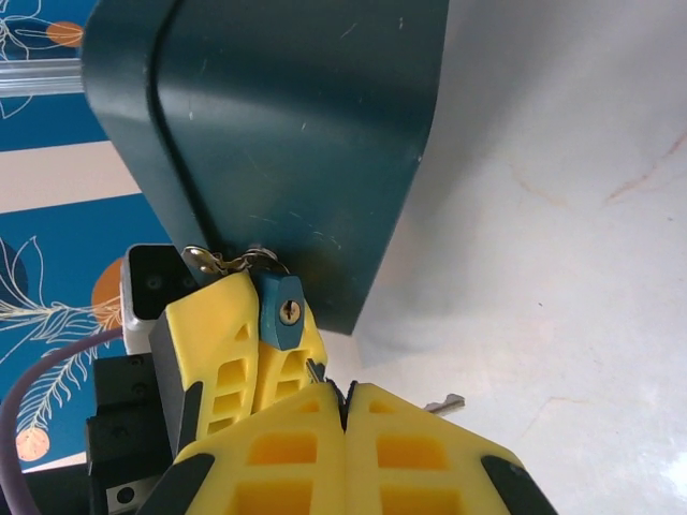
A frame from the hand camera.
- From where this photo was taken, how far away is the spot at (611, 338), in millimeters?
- Approximately 145 millimeters.
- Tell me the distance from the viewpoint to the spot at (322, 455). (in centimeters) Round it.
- Around 6 centimeters.
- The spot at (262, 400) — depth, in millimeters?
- Maybe 155 millimeters.
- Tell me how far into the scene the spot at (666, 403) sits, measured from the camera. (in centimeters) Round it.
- I'd say 13 centimeters.
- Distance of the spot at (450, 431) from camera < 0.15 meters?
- Yes.
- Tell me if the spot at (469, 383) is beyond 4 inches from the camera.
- Yes.
